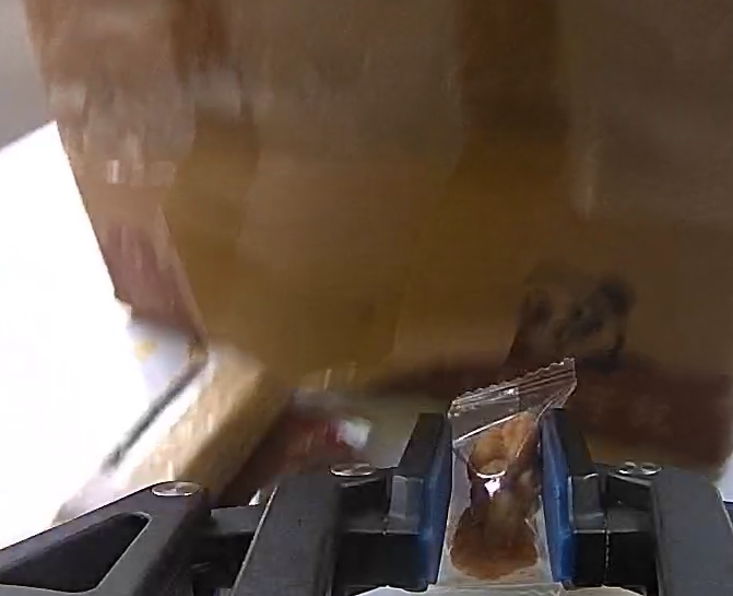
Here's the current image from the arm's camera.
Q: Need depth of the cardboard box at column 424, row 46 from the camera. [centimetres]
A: 20.8 centimetres
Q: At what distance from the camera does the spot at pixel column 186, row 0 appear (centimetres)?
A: 24.8 centimetres
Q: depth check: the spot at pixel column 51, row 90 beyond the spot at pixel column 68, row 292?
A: No
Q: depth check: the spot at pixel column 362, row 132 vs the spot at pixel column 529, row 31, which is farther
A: The spot at pixel column 362, row 132
